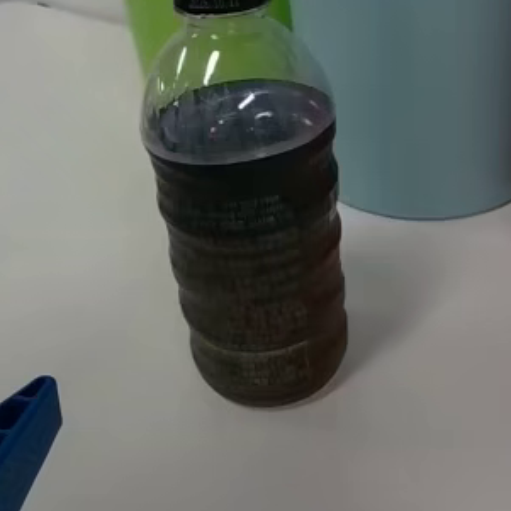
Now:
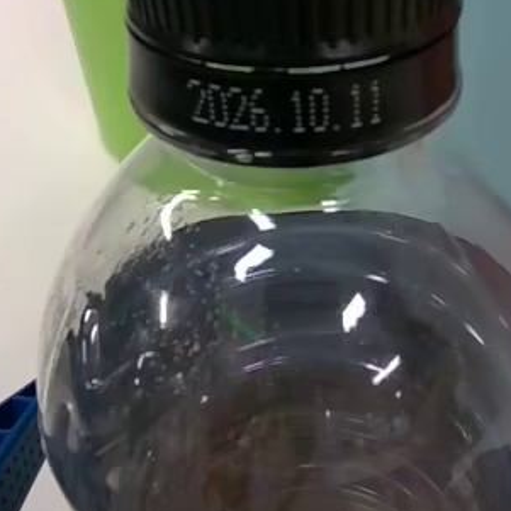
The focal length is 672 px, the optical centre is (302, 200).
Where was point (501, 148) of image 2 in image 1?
[381, 84]
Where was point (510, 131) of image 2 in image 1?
[384, 74]
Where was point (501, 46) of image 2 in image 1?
[371, 24]
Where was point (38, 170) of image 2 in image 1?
[109, 139]
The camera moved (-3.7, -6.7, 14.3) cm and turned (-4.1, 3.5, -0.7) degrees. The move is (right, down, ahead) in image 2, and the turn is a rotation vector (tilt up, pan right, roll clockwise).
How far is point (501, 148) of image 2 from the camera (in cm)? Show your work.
In image 1: (381, 84)
Lens distortion: small
With the camera's turn undone = (381, 84) rotated by (4.1, -3.5, 0.7) degrees = (342, 35)
Disparity in x = 342 − 501 = -159 px
Pixels from centre = 342 − 302 = 40 px
Depth = (focal length × move right − pixels from centre × move ahead) ÷ disparity = (672 × (-3.7) − 40 × 14.3) ÷ (-159) = (-2486.4 − 572) ÷ (-159) = -3058.4 ÷ (-159) = 19.2 cm
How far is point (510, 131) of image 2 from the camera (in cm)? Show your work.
In image 1: (384, 74)
Lens distortion: small
With the camera's turn undone = (384, 74) rotated by (4.1, -3.5, 0.7) degrees = (345, 25)
Disparity in x = 345 − 510 = -165 px
Pixels from centre = 345 − 302 = 43 px
Depth = (focal length × move right − pixels from centre × move ahead) ÷ disparity = (672 × (-3.7) − 43 × 14.3) ÷ (-165) = (-2486.4 − 614.9) ÷ (-165) = -3101.3 ÷ (-165) = 18.8 cm
